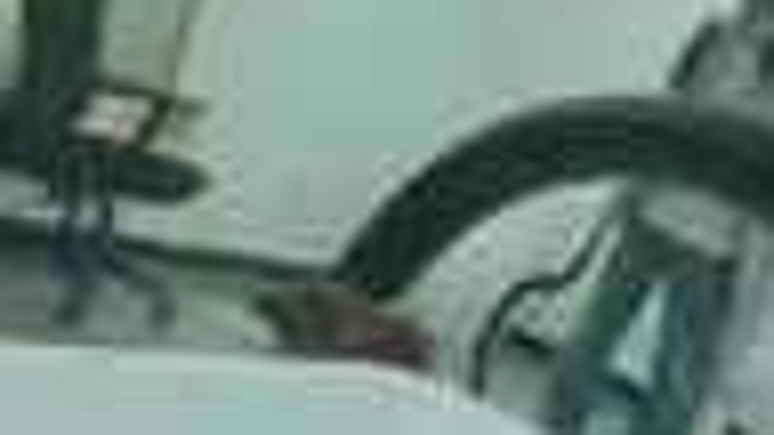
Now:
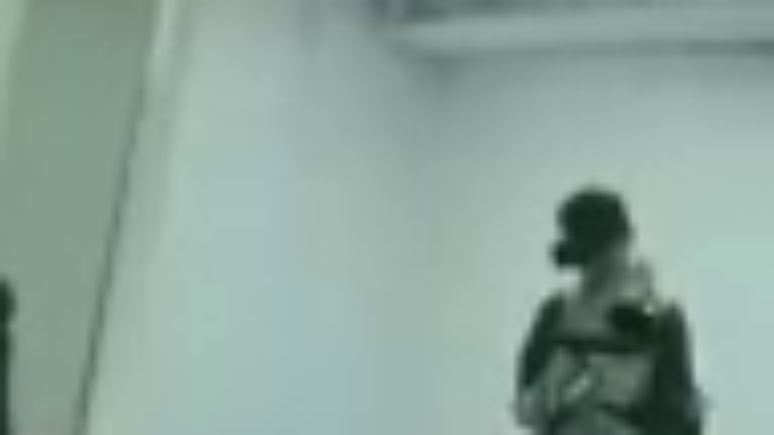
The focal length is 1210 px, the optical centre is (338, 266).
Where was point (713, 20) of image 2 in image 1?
out of view
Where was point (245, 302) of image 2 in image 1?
out of view
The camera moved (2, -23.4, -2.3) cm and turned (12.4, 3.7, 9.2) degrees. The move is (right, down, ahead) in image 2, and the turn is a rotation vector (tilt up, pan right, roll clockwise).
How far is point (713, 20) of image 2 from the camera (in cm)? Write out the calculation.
Same point in image 1: out of view, so can't triangulate
Estimated depth ≈ 470.8 cm
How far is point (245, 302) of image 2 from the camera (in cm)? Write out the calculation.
Same point in image 1: out of view, so can't triangulate
Estimated depth ≈ 511.9 cm
